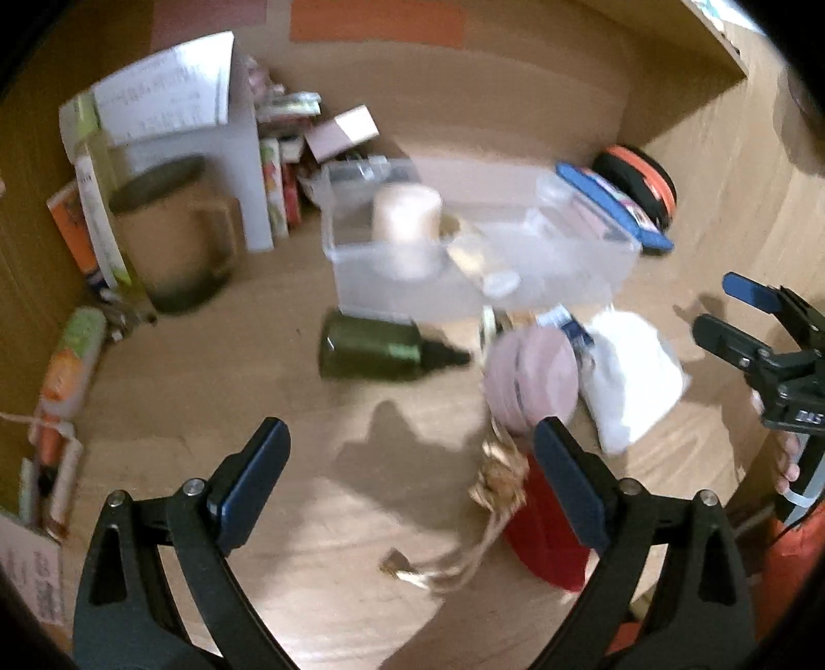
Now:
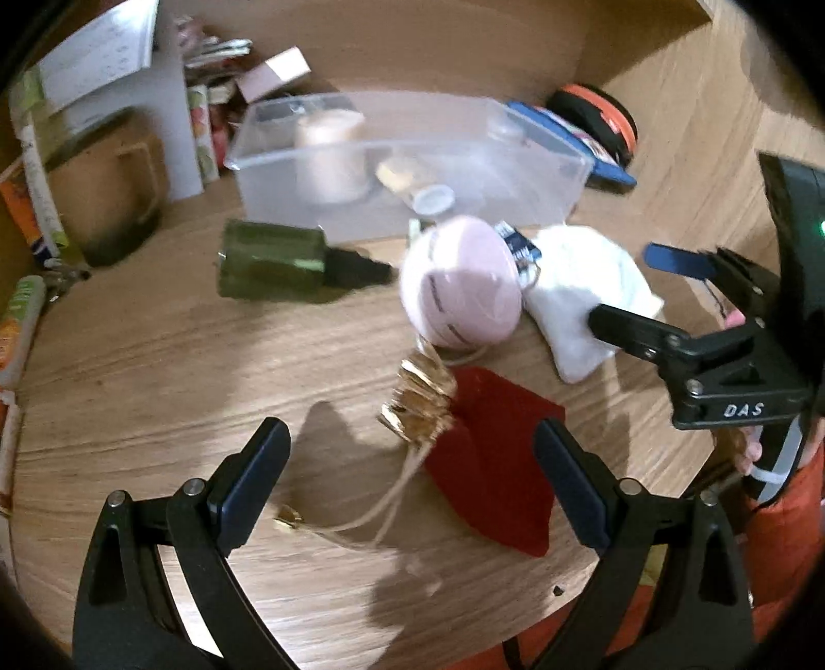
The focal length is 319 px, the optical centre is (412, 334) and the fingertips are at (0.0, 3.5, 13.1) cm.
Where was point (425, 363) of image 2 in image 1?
[504, 448]
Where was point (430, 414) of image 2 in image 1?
[510, 491]
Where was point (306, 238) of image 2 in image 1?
[402, 332]
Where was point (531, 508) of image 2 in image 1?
[575, 557]
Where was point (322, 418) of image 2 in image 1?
[414, 488]
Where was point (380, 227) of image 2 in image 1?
[455, 309]
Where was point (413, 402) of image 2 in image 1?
[499, 484]
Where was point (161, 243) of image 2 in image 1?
[234, 298]
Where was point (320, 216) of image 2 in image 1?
[398, 292]
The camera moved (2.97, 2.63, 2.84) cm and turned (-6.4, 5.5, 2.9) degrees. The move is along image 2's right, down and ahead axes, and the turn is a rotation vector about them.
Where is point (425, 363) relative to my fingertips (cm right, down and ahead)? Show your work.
Same point in image 1: (504, 448)
Lens distortion: too large to triangulate
Depth ≈ 13.5 cm
Right of the camera = (x - centre x) * depth / focal length = (425 - 412) * 13.5 / 319 = 0.6 cm
Down from the camera = (y - centre y) * depth / focal length = (363 - 334) * 13.5 / 319 = 1.2 cm
Offset = (right, down, depth) - fingertips = (0.6, 1.2, 13.5) - (0.0, 3.5, 13.1) = (0.6, -2.3, 0.4) cm
Between the fingers? no
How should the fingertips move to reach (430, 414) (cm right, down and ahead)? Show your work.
Same point in image 1: (510, 491)
Lens distortion: too large to triangulate
Depth ≈ 11.3 cm
Right of the camera = (x - centre x) * depth / focal length = (430 - 412) * 11.3 / 319 = 0.6 cm
Down from the camera = (y - centre y) * depth / focal length = (414 - 334) * 11.3 / 319 = 2.8 cm
Offset = (right, down, depth) - fingertips = (0.6, 2.8, 11.3) - (0.0, 3.5, 13.1) = (0.6, -0.7, -1.8) cm
Between the fingers? maybe
